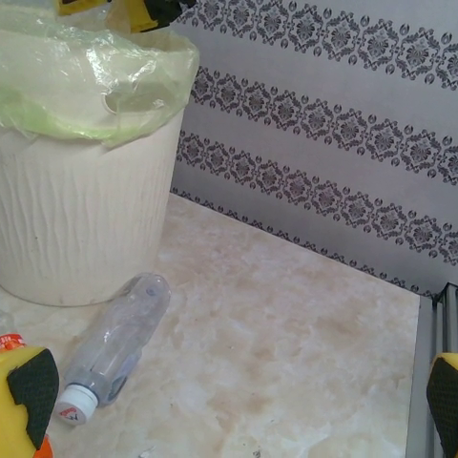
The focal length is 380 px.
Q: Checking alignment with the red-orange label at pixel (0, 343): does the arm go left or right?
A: Left.
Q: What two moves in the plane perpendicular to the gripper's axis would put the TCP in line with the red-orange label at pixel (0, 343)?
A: Left 21.1 centimeters and down 15.9 centimeters.
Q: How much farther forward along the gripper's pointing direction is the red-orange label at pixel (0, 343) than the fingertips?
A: 17.9 centimeters.
